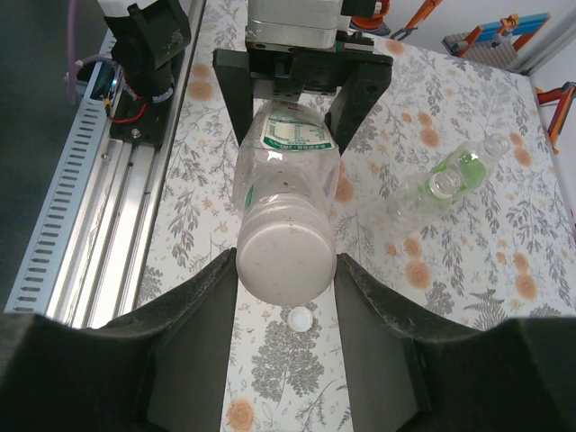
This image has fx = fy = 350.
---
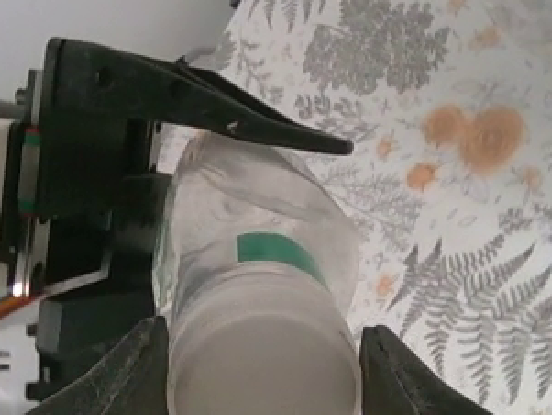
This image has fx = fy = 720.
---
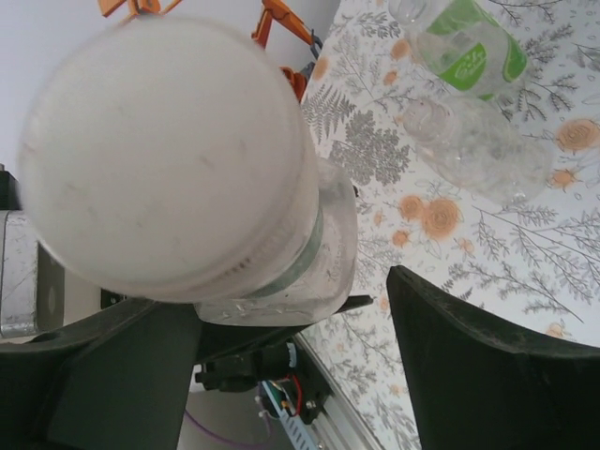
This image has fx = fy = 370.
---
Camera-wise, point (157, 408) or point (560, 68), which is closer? point (157, 408)
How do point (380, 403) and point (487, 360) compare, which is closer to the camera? point (487, 360)
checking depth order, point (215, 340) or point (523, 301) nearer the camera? point (215, 340)
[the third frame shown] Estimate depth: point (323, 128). 59.7 cm
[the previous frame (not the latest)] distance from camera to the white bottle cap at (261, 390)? 13.3 cm
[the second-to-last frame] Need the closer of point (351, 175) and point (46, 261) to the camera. point (46, 261)
